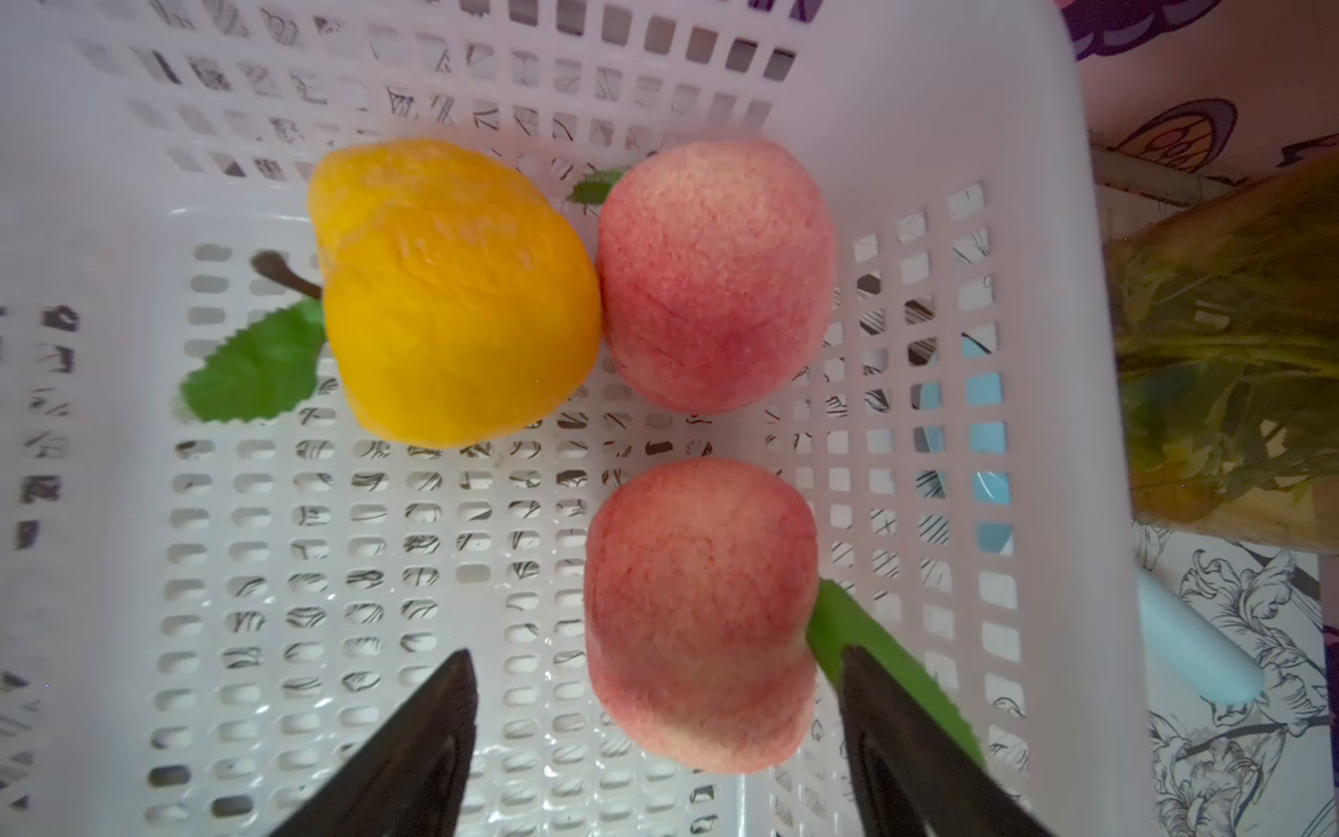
What's the pink peach's width? (Unit: centimeters)
5.5cm.
What's the distance to the pink peach from the camera position? (Unit: centimeters)
10.4cm.
